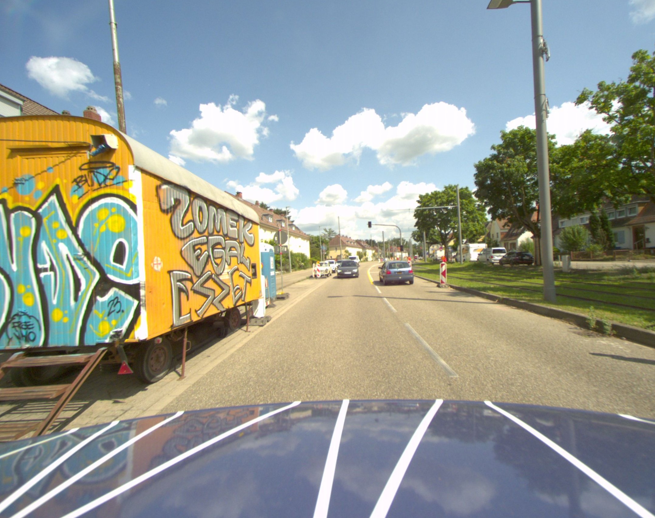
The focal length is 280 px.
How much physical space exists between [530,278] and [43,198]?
19.7 m

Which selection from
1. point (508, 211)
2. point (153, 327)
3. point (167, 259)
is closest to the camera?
point (153, 327)

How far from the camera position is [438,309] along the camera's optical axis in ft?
28.3

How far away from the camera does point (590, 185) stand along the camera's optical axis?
1806cm

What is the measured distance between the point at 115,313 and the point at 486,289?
13351mm

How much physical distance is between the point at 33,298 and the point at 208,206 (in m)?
2.27

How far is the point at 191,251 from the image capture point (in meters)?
4.01

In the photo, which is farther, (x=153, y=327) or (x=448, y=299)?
(x=448, y=299)

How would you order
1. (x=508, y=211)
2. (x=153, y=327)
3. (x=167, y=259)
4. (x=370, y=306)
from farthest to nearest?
(x=508, y=211), (x=370, y=306), (x=167, y=259), (x=153, y=327)

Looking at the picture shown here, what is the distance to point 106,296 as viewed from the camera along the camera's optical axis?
2961mm

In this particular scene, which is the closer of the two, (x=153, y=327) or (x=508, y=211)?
(x=153, y=327)

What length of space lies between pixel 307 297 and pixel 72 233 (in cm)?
1018

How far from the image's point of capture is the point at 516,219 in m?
23.0

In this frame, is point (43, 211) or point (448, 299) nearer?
point (43, 211)

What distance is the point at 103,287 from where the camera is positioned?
296 centimetres

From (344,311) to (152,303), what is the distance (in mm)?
6370

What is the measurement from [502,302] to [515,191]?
2139cm

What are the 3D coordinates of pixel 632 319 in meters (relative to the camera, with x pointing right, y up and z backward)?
(7.09, -1.42, -5.88)

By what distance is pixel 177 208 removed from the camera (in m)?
3.74

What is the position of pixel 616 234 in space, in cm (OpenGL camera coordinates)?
(3207, 274, -2819)

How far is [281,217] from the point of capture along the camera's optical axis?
51484 millimetres

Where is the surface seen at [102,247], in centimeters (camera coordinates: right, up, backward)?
(-226, 11, -297)

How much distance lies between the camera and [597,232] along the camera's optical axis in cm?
2739
